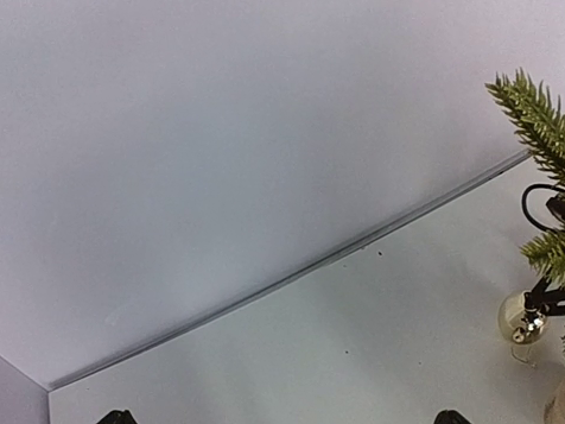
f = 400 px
<question>Looking at this photo, what's the depth of the spot at pixel (360, 16)? Use centimeters. Just the number.</question>
<answer>36.0</answer>
<question>For this image, determine the depth of the spot at pixel (105, 105). Use centimeters. Just the number.</question>
<answer>31.4</answer>
<question>For this image, determine the depth of the spot at pixel (545, 157). Use centimeters. Just the number.</question>
<answer>15.1</answer>
<question>the depth at the spot at pixel (321, 54)? Use centimeters. Just the number.</question>
<answer>37.0</answer>
<question>how far apart the spot at pixel (65, 392) and the spot at pixel (545, 157)
Use centimeters. Just the number.</question>
<answer>56.4</answer>
